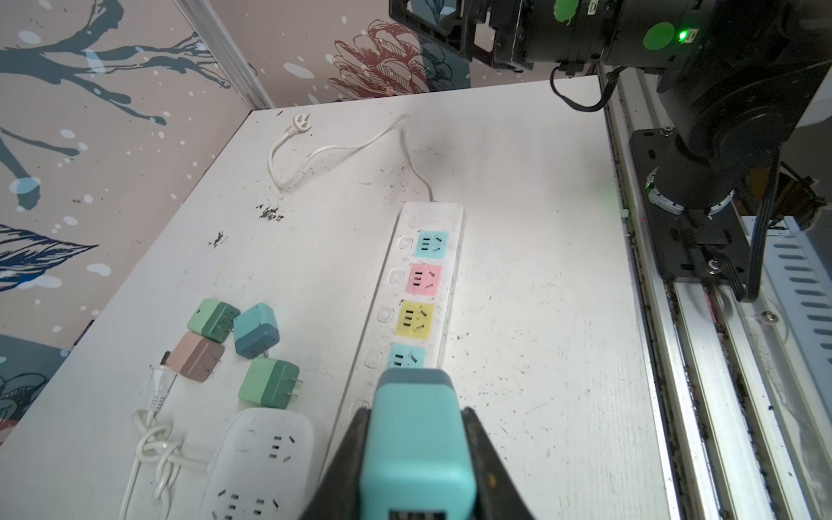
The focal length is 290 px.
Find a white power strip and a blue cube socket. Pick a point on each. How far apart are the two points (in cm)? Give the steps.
White power strip: at (405, 329), depth: about 28.5 cm
Blue cube socket: at (255, 323), depth: about 33.5 cm
Difference across the image: about 17.3 cm
Depth difference = 33.5 - 28.5 = 5.0 cm
Total distance = sqrt(difference across the image^2 + depth difference^2) = sqrt(17.3^2 + 5.0^2) = 18.0 cm
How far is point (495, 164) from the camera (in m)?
0.413
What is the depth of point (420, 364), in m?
0.264
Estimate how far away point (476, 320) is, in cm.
30.3
